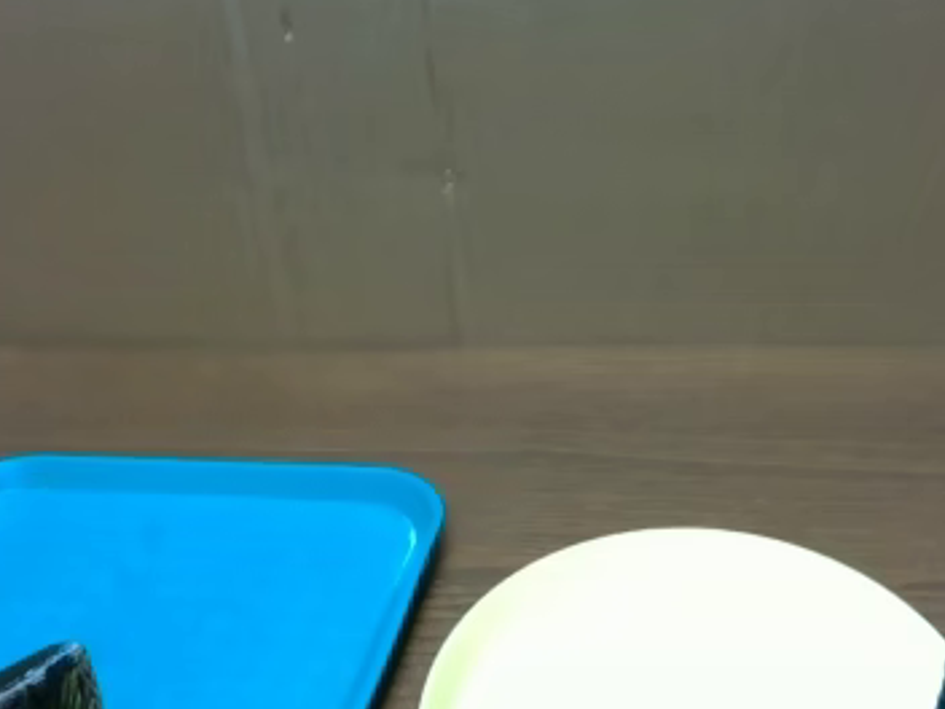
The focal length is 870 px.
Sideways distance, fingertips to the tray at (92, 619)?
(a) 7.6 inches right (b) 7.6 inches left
(b) 7.6 inches left
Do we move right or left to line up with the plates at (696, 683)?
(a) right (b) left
(a) right
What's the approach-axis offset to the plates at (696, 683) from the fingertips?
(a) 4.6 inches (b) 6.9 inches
(b) 6.9 inches
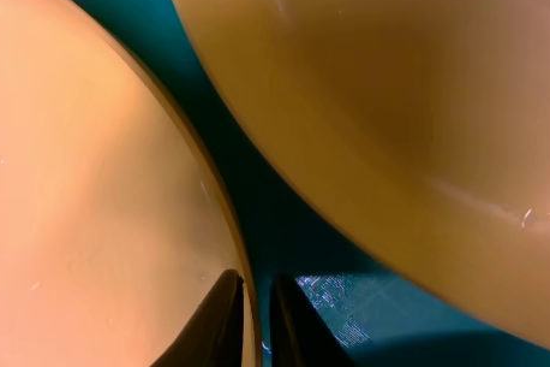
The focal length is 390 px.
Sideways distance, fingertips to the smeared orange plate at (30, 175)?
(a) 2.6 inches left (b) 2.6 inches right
(a) 2.6 inches left
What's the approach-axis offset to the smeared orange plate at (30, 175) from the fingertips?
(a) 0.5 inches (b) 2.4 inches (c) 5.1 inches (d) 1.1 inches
(d) 1.1 inches
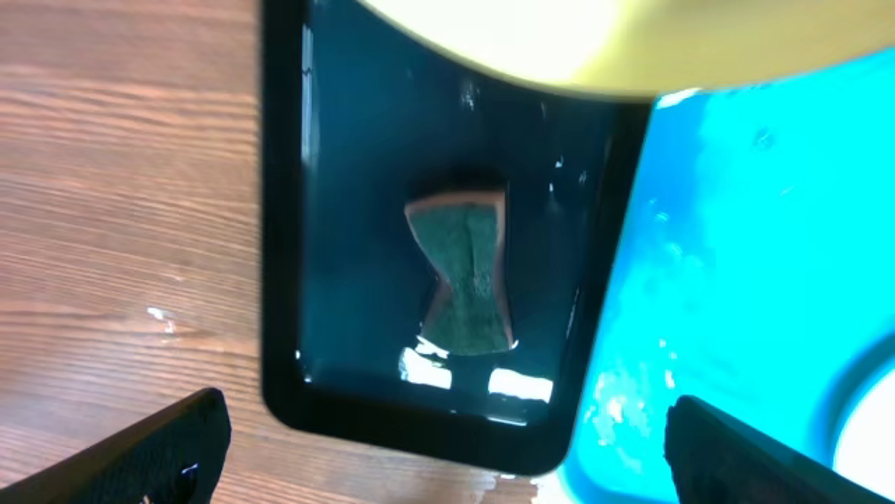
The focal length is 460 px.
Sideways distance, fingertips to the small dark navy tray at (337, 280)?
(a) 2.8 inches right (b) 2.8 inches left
(b) 2.8 inches left
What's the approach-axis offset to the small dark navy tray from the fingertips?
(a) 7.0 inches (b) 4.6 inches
(a) 7.0 inches
